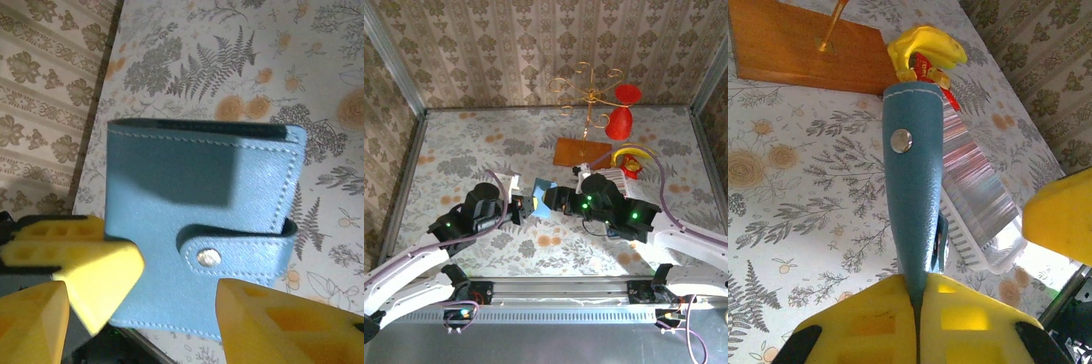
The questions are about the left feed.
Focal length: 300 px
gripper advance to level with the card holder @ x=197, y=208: 3.5 cm
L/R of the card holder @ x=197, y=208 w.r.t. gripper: right
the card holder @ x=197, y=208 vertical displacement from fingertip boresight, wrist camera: 1.1 cm up
